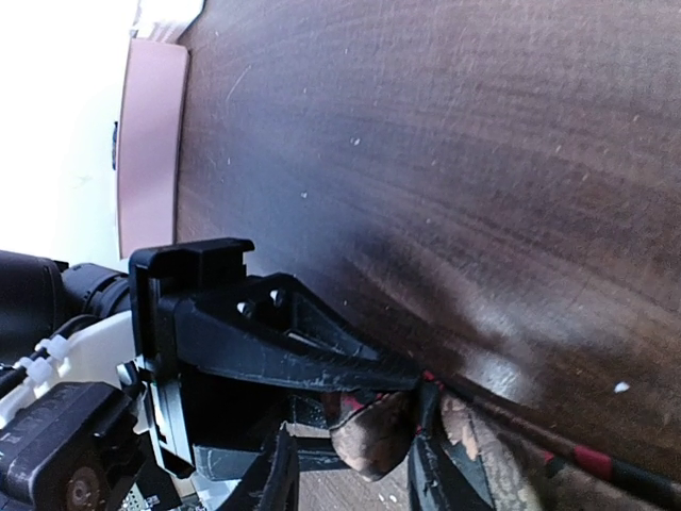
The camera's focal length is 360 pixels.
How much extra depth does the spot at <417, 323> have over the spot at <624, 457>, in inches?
Approximately 2.4 inches.
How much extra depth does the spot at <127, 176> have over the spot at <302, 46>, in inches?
Approximately 8.4 inches.
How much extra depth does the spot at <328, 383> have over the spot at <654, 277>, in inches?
Approximately 1.6 inches.
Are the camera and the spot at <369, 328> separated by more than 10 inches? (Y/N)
N.
